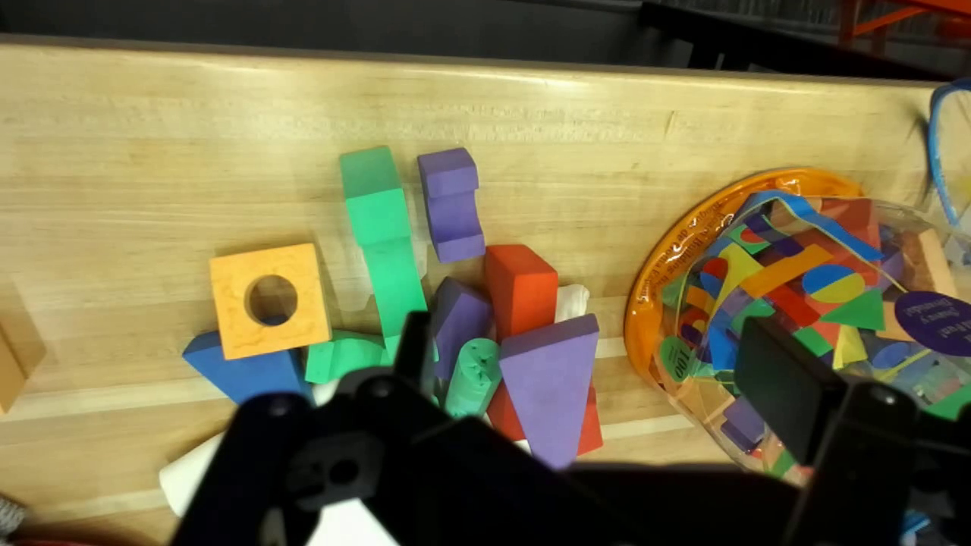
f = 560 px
What does the yellow block seen at x=251, y=338 measure across?
75 mm
How far is the yellow block seen at x=251, y=338 from where the picture was taken?
402 mm
